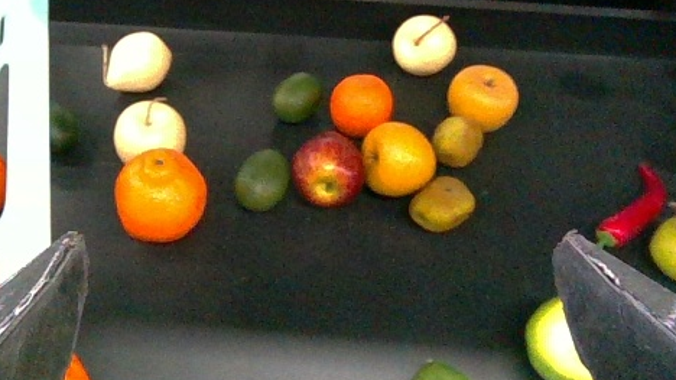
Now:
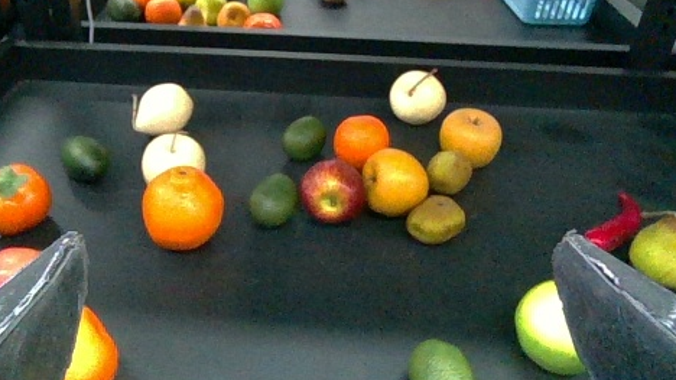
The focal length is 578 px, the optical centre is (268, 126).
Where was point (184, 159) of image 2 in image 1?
[161, 135]
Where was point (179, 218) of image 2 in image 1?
[158, 211]
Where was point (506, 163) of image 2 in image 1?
[520, 126]
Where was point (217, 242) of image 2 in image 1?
[200, 230]
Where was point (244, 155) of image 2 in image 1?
[230, 116]
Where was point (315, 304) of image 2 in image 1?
[308, 308]
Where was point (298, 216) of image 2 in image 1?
[290, 197]
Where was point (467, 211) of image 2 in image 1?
[476, 191]
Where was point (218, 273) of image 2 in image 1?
[202, 270]
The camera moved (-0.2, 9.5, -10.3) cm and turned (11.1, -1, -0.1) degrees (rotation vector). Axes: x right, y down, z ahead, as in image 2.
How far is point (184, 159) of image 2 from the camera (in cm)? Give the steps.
Match in image 1: (161, 135)
Lens distortion: small
Corrected for the turn = (161, 135) rotated by (-11.1, 1, 0.1) degrees = (169, 248)
Disparity in y = 248 − 159 = 89 px
Pixels from centre = 248 − 126 = 122 px
Depth = (focal length × move down − pixels from centre × move ahead) ÷ disparity = (578 × 9.5 − 122 × (-10.3)) ÷ 89 = (5491 − (-1256.6)) ÷ 89 = 6747.6 ÷ 89 = 75.8 cm
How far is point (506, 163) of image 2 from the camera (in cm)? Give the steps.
Match in image 1: (520, 126)
Lens distortion: small
Corrected for the turn = (520, 126) rotated by (-11.1, 1, 0.1) degrees = (537, 240)
Disparity in y = 240 − 163 = 77 px
Pixels from centre = 240 − 126 = 114 px
Depth = (focal length × move down − pixels from centre × move ahead) ÷ disparity = (578 × 9.5 − 114 × (-10.3)) ÷ 77 = (5491 − (-1174.2)) ÷ 77 = 6665.2 ÷ 77 = 86.6 cm
